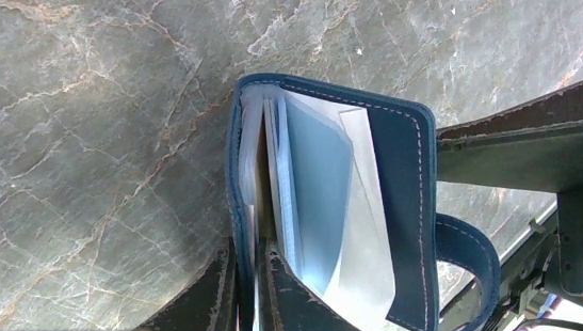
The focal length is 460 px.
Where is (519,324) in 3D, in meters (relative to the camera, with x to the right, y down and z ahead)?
(0.213, 0.149, 0.442)

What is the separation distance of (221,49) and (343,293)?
0.319ft

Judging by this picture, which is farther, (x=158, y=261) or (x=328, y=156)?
(x=158, y=261)

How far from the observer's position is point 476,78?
0.944ft

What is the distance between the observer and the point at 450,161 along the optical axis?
0.152 m

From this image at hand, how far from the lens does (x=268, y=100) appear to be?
14.3cm

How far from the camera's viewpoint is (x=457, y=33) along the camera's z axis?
10.31 inches

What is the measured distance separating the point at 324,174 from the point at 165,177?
0.196 ft

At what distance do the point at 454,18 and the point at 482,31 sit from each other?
3.1 centimetres

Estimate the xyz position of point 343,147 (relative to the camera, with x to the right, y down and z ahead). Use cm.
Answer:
(1.6, -0.5, 14.6)

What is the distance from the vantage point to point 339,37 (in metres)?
0.205

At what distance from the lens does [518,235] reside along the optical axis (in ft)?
1.346

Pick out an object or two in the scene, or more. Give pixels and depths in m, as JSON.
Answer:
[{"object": "pockets", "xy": [322, 199], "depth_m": 0.152}]

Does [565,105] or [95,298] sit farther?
[95,298]

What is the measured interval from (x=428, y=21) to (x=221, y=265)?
183 millimetres

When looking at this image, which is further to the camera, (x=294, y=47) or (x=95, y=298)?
(x=294, y=47)

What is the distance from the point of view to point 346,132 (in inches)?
5.70

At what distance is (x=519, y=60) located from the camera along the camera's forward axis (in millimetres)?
316
